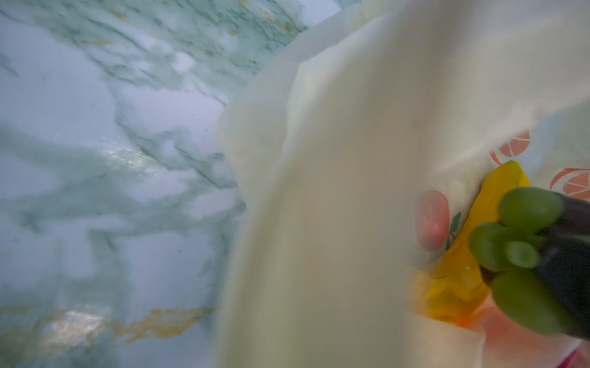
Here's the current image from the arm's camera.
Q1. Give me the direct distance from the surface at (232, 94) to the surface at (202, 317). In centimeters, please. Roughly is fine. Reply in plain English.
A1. Taking depth into account, the surface at (232, 94) and the surface at (202, 317) are 9 centimeters apart.

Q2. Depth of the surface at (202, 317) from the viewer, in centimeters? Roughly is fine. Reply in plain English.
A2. The z-distance from the camera to the surface at (202, 317) is 9 centimeters.

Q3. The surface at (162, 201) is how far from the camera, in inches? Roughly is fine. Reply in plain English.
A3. Relative to the camera, the surface at (162, 201) sits at a depth of 3 inches.

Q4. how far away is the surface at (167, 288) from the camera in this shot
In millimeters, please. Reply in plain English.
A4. The surface at (167, 288) has a depth from the camera of 84 millimeters.

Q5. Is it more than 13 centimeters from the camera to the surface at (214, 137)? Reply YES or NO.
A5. NO

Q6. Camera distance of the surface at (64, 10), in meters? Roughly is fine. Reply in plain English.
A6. The surface at (64, 10) has a depth from the camera of 0.07 meters.

